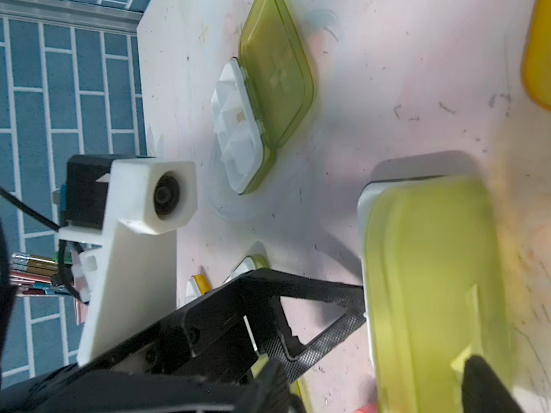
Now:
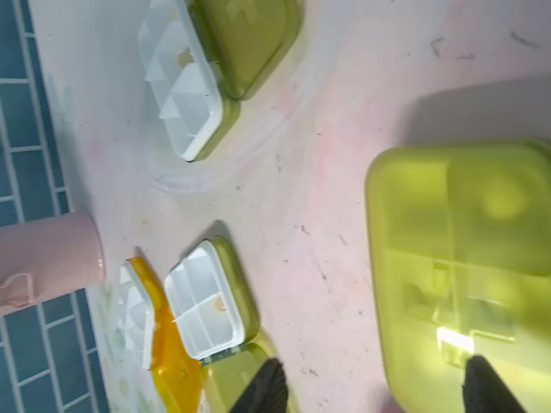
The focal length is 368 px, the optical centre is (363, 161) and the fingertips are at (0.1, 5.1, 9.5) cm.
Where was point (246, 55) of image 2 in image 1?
[280, 115]
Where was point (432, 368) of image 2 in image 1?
[406, 360]
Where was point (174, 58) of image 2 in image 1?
[233, 116]
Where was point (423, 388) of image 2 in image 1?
[400, 377]
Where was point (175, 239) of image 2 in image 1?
[228, 257]
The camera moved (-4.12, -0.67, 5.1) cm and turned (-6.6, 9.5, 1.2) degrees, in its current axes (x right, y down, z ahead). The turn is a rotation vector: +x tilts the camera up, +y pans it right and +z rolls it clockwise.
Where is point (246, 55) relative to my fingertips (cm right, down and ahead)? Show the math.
Same point in image 1: (280, 115)
Lens distortion: small
With the camera's turn undone = (280, 115) rotated by (6.6, -9.5, -1.2) degrees = (209, 70)
Shift in x = 209 - 246 = -37 px
Pixels from centre = 209 - 363 = -154 px
Depth = (focal length · move right - pixels from centre · move ahead) / shift = (368 · (-4.12) - (-154) · 5.1) / (-37) = (-1516.16 - (-785.4)) / (-37) = -730.76 / (-37) = 19.8 cm
Right of the camera ≈ -6.4 cm
Down from the camera ≈ -5.4 cm
From the fingertips = (right, down, depth) - fingertips = (-6.4, -5.4, 19.8) - (0.1, 5.1, 9.5) = (-6.5, -10.5, 10.3) cm
Between the fingers? no
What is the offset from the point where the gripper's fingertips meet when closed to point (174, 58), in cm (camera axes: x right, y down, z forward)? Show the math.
Same point in image 1: (233, 116)
Lens distortion: small
With the camera's turn undone = (233, 116) rotated by (6.6, -9.5, -1.2) degrees = (154, 70)
Shift in x = 154 - 174 = -20 px
Pixels from centre = 154 - 363 = -209 px
Depth = (focal length · move right - pixels from centre · move ahead) / shift = (368 · (-4.12) - (-209) · 5.1) / (-20) = (-1516.16 - (-1065.9)) / (-20) = -450.26 / (-20) = 22.5 cm
Right of the camera ≈ -11.6 cm
Down from the camera ≈ -5.9 cm
From the fingertips = (right, down, depth) - fingertips = (-11.6, -5.9, 22.5) - (0.1, 5.1, 9.5) = (-11.7, -11.0, 13.0) cm
Between the fingers? no
